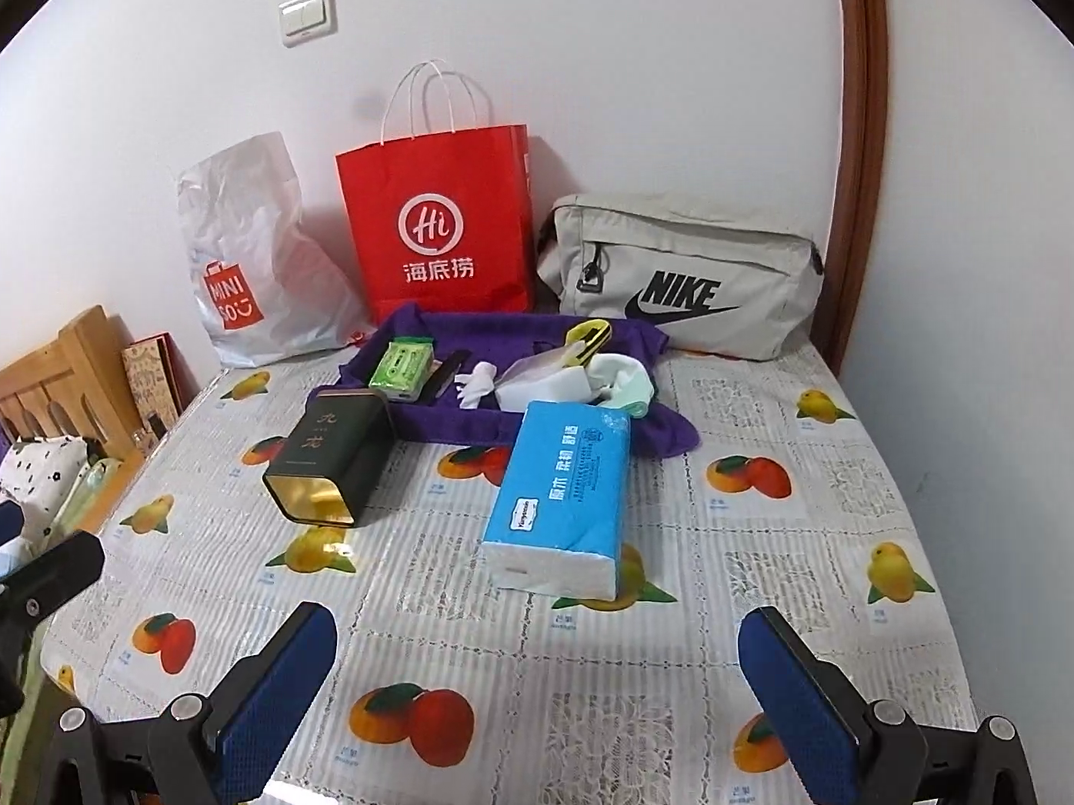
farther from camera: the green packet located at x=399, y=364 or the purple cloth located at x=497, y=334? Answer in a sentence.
Between the purple cloth located at x=497, y=334 and the green packet located at x=399, y=364, the one that lies farther from the camera is the purple cloth.

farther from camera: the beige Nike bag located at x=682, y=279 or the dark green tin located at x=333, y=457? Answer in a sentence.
Between the dark green tin located at x=333, y=457 and the beige Nike bag located at x=682, y=279, the one that lies farther from the camera is the beige Nike bag.

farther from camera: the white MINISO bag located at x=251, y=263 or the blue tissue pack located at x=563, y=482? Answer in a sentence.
Between the blue tissue pack located at x=563, y=482 and the white MINISO bag located at x=251, y=263, the one that lies farther from the camera is the white MINISO bag.

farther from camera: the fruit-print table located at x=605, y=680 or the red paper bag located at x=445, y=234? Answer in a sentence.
Between the red paper bag located at x=445, y=234 and the fruit-print table located at x=605, y=680, the one that lies farther from the camera is the red paper bag.

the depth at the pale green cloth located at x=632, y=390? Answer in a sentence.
The range from the camera to the pale green cloth located at x=632, y=390 is 17.3 in.

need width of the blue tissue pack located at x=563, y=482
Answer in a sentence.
The blue tissue pack located at x=563, y=482 is approximately 3.5 in in width.

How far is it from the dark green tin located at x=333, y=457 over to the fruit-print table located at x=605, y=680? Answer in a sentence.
The dark green tin located at x=333, y=457 and the fruit-print table located at x=605, y=680 are 10.5 in apart.

